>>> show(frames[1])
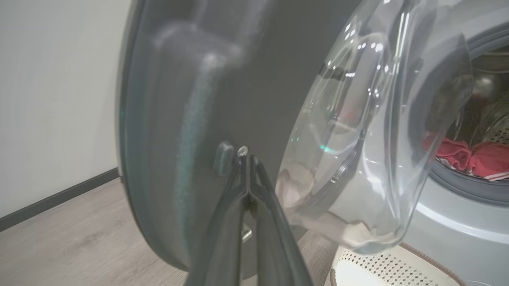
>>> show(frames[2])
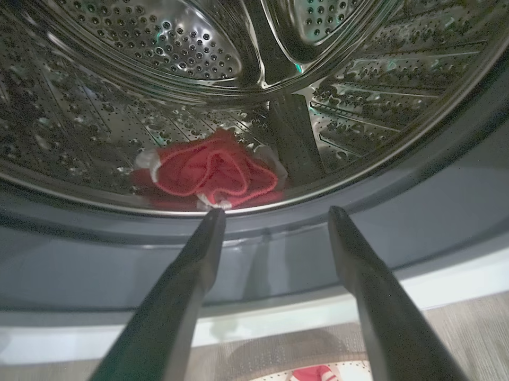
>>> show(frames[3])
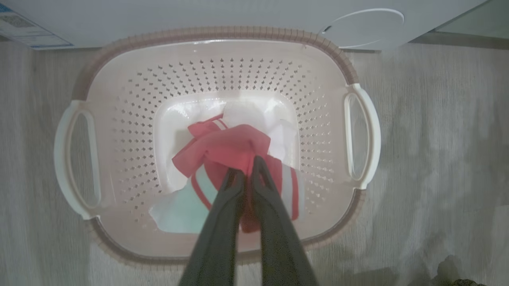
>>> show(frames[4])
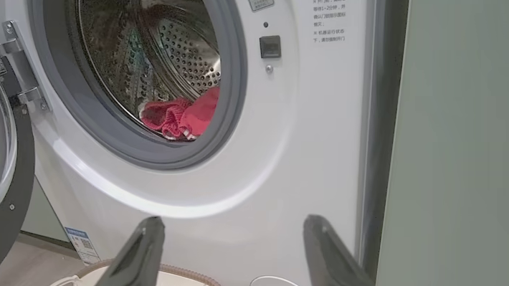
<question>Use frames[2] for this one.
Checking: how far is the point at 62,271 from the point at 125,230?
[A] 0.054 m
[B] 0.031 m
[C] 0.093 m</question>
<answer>A</answer>
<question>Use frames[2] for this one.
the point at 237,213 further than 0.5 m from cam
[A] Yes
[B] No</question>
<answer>B</answer>
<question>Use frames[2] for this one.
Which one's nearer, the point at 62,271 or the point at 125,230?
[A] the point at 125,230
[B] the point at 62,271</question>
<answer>B</answer>
